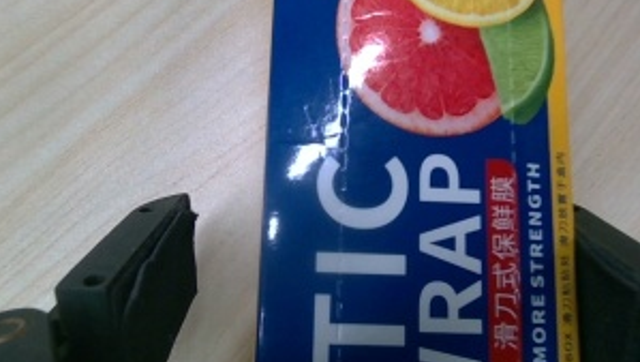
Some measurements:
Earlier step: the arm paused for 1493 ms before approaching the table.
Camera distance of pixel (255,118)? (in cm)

12.4cm

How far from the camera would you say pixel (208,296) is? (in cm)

11.6cm

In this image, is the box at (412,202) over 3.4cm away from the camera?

yep

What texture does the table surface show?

The table has a light wood grain.

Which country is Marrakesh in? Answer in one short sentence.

Marrakesh is in Morocco.

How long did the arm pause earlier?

1493 ms

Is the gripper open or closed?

The gripper is open, with its jaws apart on either side of the box.

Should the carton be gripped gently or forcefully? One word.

Gently

